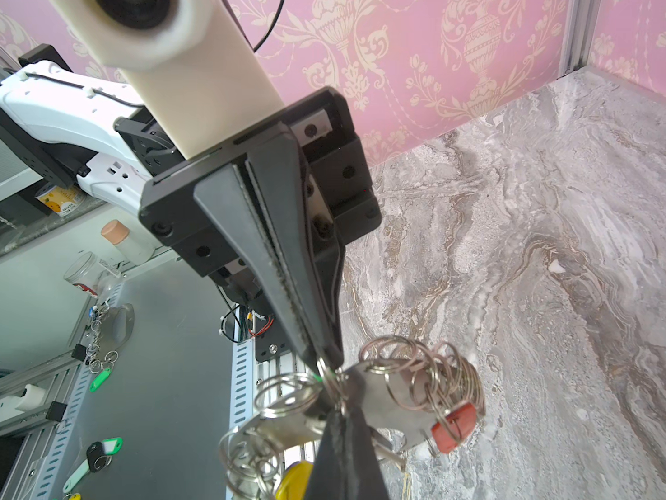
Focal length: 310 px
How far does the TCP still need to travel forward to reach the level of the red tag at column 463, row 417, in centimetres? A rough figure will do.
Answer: roughly 1 centimetre
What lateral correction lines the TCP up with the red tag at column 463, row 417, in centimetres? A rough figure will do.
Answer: right by 4 centimetres
